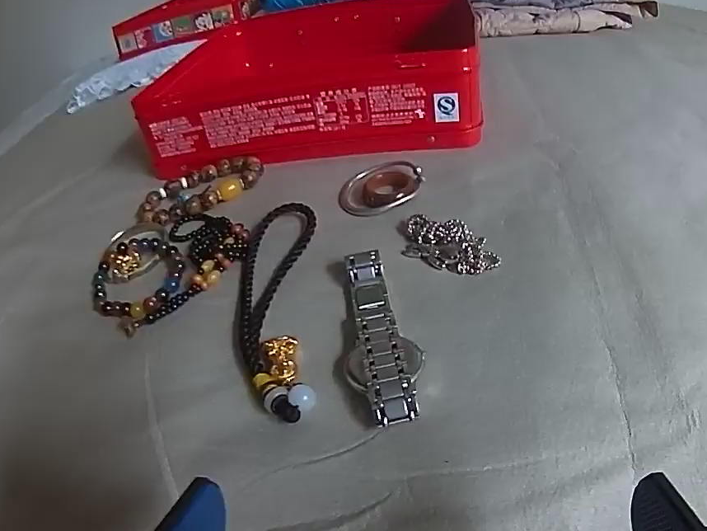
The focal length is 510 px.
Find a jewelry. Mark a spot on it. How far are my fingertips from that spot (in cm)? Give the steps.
Where the fingertips would meet: pixel (431, 474), depth ~ 12.9 cm
Jewelry: pixel (384, 187), depth ~ 29.0 cm
Forward = object depth - fingertip depth = 29.0 - 12.9 = 16.1 cm
Right of the fingertips ~ -2.6 cm
Down from the fingertips ~ -12.3 cm
Straight-line distance = sqrt(forward**2 + right**2 + down**2) = sqrt(16.1**2 + (-2.6)**2 + (-12.3)**2) = 20.4 cm
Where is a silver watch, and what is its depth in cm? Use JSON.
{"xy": [384, 362], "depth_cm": 19.3}
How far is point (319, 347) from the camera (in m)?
0.211
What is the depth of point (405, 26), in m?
0.452
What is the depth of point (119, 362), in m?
0.213
